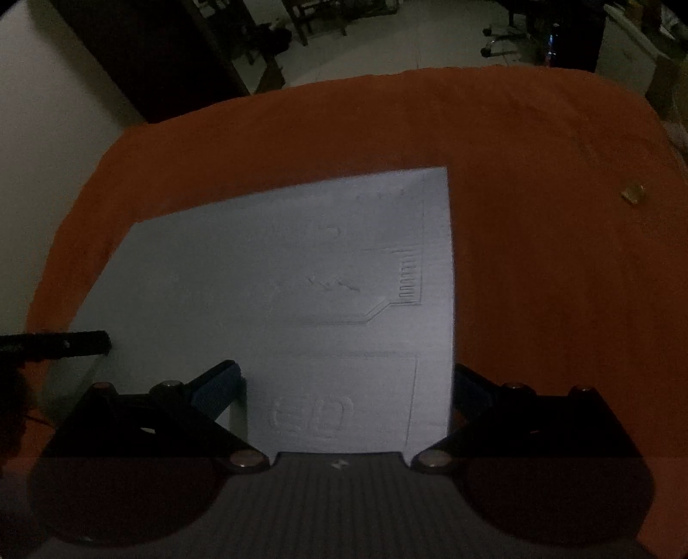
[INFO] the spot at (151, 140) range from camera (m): 0.843
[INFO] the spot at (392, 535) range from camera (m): 0.039
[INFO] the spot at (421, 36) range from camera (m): 1.866
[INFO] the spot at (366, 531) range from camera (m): 0.040
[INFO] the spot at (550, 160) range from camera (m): 0.415
